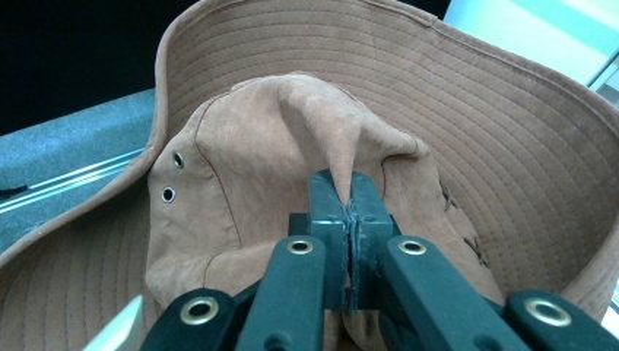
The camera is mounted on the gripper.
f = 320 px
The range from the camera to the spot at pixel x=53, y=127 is 1331 millimeters.
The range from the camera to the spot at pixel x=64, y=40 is 982 millimeters.
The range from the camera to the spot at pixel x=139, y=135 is 1317 millimeters.
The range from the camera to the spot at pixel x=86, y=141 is 1297 millimeters.
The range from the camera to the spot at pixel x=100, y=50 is 1056 millimeters.
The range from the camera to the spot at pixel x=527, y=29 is 1208 millimeters.
